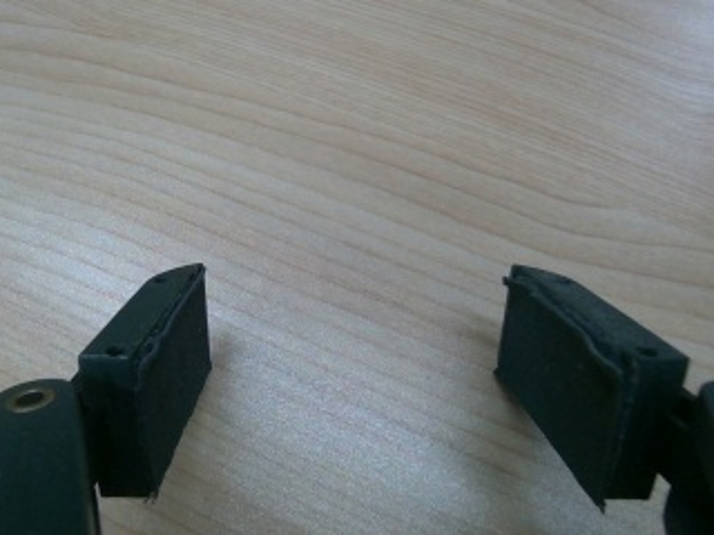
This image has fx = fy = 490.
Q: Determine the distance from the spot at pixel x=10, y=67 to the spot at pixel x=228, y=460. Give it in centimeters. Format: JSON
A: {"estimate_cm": 14.4}
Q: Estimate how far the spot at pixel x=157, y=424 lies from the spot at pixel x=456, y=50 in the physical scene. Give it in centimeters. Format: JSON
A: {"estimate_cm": 14.7}
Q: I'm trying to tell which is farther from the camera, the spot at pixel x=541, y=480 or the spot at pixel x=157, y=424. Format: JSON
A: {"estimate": "spot at pixel x=541, y=480"}
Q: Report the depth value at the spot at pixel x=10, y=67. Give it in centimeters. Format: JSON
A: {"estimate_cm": 14.6}
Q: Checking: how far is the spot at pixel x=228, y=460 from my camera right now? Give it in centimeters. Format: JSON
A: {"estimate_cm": 9.4}
